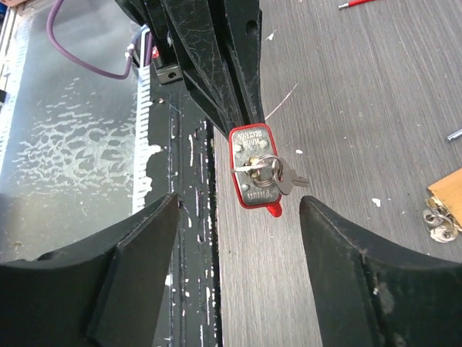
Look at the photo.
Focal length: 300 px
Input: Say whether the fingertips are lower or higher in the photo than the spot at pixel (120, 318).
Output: higher
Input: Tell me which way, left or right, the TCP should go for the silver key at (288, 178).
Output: right
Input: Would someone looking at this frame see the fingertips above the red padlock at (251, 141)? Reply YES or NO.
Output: NO
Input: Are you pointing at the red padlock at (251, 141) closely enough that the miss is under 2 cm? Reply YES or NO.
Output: NO
